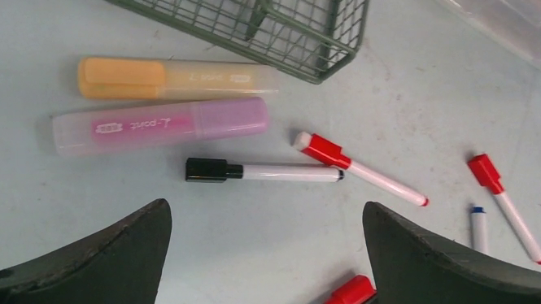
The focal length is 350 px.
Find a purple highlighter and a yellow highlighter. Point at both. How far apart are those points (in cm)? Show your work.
Purple highlighter: at (119, 130), depth ~ 18.7 cm
Yellow highlighter: at (116, 78), depth ~ 19.0 cm
Offset across the image ~ 2.9 cm
Depth offset = 19.0 - 18.7 = 0.3 cm
Distance = sqrt(offset across the image**2 + depth offset**2) = sqrt(2.9**2 + 0.3**2) = 2.9 cm
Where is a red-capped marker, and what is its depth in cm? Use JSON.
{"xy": [483, 169], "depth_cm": 28.0}
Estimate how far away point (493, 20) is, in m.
0.311
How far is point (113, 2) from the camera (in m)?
0.211
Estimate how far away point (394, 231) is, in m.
0.113
